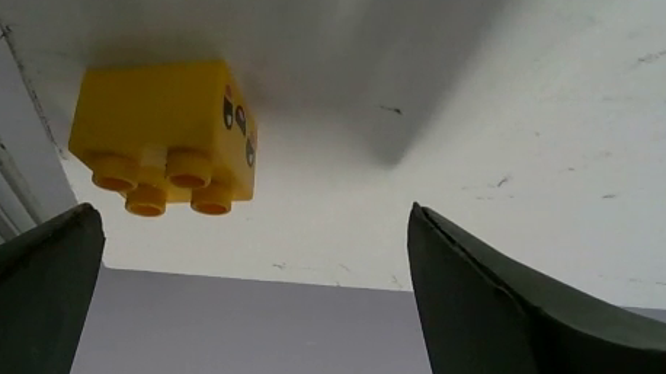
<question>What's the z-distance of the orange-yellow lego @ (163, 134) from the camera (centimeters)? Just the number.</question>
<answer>11.2</answer>
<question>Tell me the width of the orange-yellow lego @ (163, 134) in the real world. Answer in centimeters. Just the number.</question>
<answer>4.2</answer>
